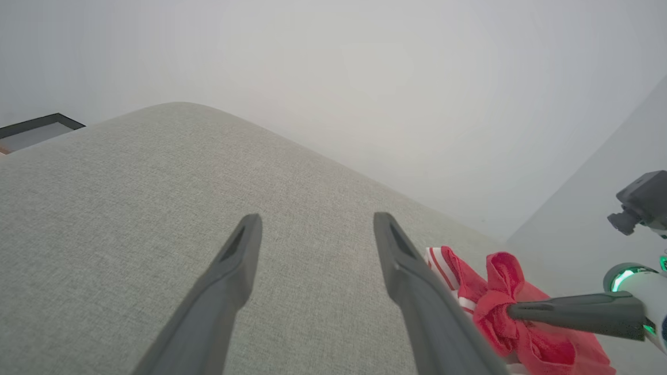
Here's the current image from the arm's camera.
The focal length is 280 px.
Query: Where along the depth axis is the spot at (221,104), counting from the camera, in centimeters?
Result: roughly 73.2 cm
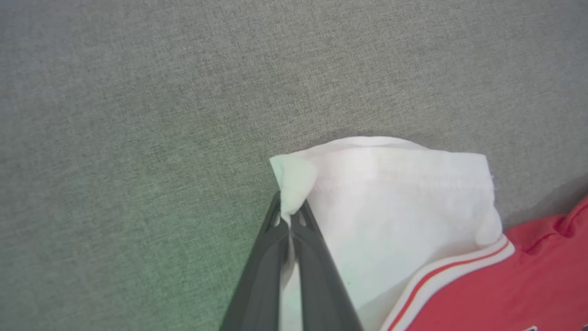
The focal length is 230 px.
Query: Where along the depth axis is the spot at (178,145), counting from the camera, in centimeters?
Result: roughly 11.7 cm
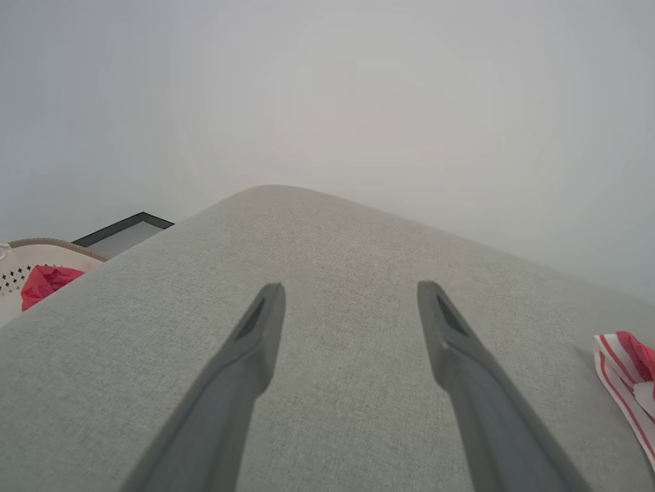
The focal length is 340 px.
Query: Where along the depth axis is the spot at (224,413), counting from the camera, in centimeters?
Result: roughly 6.8 cm
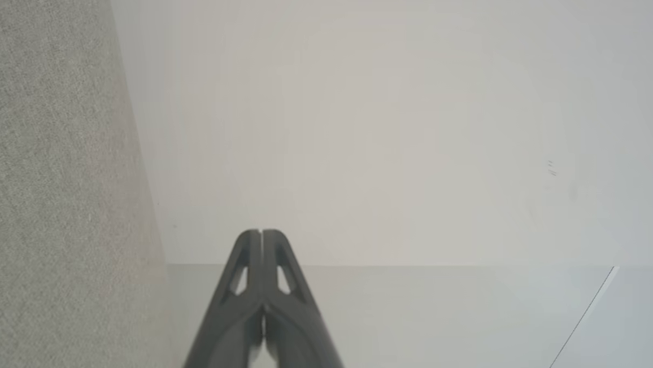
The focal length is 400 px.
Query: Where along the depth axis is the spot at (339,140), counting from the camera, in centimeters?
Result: roughly 64.1 cm
